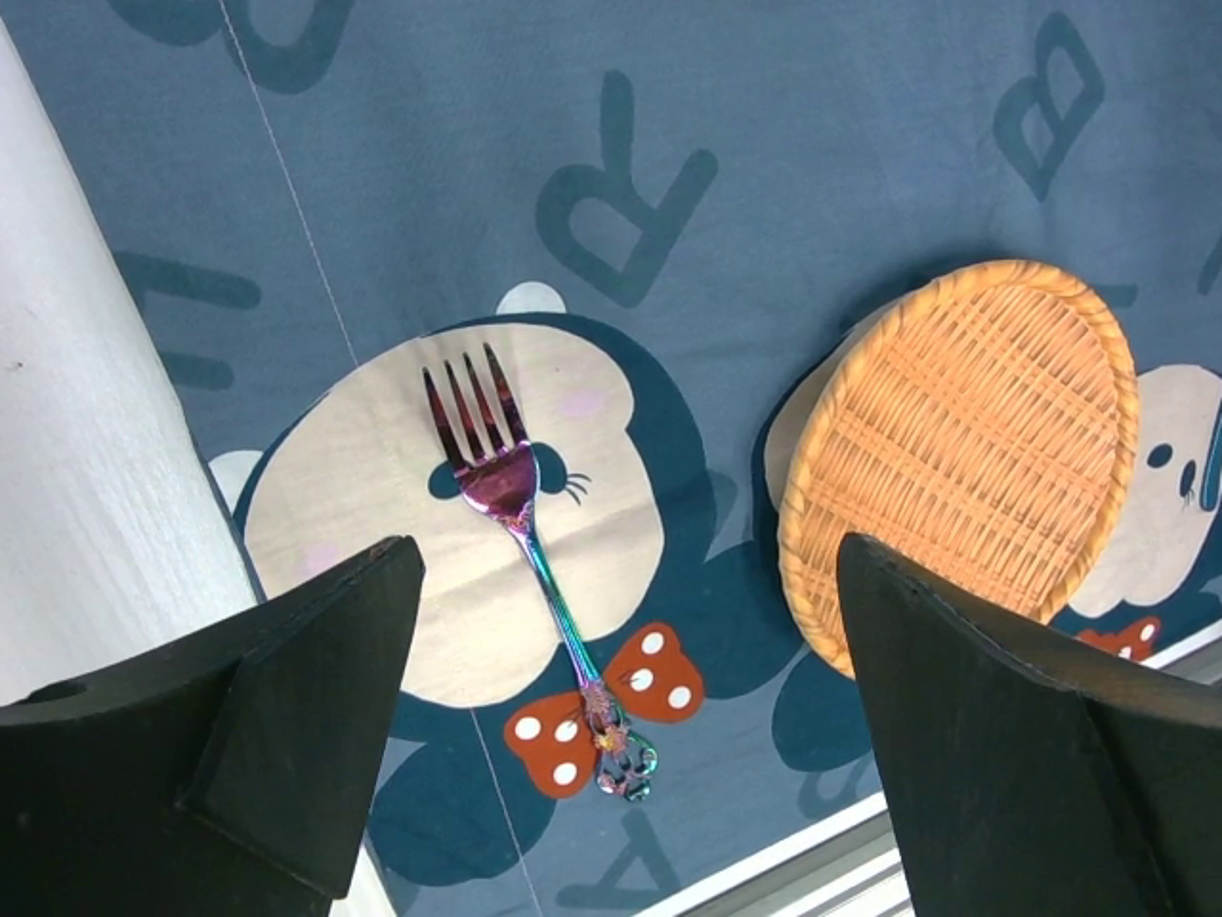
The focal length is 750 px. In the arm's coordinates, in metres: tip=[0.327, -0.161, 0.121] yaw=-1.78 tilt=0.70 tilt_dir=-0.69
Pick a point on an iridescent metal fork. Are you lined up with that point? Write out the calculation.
Iridescent metal fork: pixel (516, 501)
Going straight down, the gripper lands at: (514, 444)
Offset right in the picture ≈ 0.000 m
Offset up in the picture ≈ -0.019 m
Picture right, in the arm's axes = (cos(yaw), sin(yaw)) = (cos(-1.78), sin(-1.78)) = (-0.208, -0.978)
Picture up, in the arm's axes = (-sin(yaw), cos(yaw)) = (0.978, -0.208)
Move = offset right × picture right + offset up × picture up = 0.000 × (-0.208, -0.978) + (-0.019) × (0.978, -0.208) = (-0.019, 0.004) m
Goal = tip + move = (0.327, -0.161) + (-0.019, 0.004) = (0.308, -0.157) m
Distance to move = √((-0.019)² + 0.004²) = 0.019 m
Lined up (within 0.02 m)? 0.019 < 0.02, so yes
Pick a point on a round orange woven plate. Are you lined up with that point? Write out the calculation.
Round orange woven plate: pixel (965, 459)
Going straight down, the gripper lands at: (514, 444)
Offset right in the picture ≈ 0.187 m
Offset up in the picture ≈ -0.023 m
Picture right, in the arm's axes = (cos(yaw), sin(yaw)) = (cos(-1.78), sin(-1.78)) = (-0.208, -0.978)
Picture up, in the arm's axes = (-sin(yaw), cos(yaw)) = (0.978, -0.208)
Move = offset right × picture right + offset up × picture up = 0.187 × (-0.208, -0.978) + (-0.023) × (0.978, -0.208) = (-0.061, -0.178) m
Goal = tip + move = (0.327, -0.161) + (-0.061, -0.178) = (0.266, -0.339) m
Distance to move = √((-0.061)² + (-0.178)²) = 0.188 m
Lined up (within 0.02 m)? 0.188 ≥ 0.02, so no
